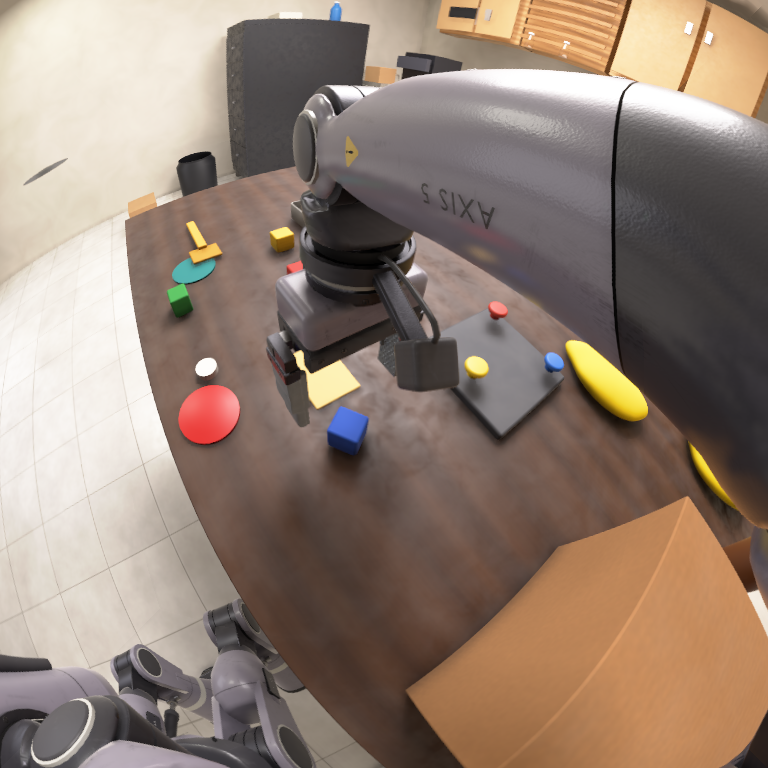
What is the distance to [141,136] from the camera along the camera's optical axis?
181.4cm

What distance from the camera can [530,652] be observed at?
15.4 cm

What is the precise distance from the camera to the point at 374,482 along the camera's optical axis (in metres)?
0.326

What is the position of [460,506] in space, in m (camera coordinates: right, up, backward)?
(0.079, -0.127, -0.321)

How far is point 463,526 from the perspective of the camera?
0.309 metres

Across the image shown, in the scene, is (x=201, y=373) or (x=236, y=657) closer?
(x=201, y=373)

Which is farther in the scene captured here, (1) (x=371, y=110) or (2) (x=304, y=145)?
(2) (x=304, y=145)

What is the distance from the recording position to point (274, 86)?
1814mm

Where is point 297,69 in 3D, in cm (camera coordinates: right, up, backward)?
(-71.0, 258.0, -178.1)

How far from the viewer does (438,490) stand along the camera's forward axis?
32.8 cm

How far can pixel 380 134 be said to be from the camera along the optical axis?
76mm

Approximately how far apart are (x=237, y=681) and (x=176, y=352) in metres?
0.548

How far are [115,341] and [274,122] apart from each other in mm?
2173

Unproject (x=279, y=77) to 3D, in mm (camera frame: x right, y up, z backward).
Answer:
(-844, 2474, -1767)

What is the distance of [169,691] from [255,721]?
1.215 feet

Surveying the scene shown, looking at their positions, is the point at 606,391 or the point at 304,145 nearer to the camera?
the point at 304,145

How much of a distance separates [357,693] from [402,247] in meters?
0.354

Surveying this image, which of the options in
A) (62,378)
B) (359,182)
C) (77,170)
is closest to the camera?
(359,182)

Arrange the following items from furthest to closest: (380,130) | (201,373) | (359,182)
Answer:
(201,373) > (359,182) > (380,130)

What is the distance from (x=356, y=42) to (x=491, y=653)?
358.0 cm

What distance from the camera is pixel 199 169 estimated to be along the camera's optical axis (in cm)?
215.1

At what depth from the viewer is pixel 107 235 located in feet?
6.555

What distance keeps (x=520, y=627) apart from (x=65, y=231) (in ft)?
12.928
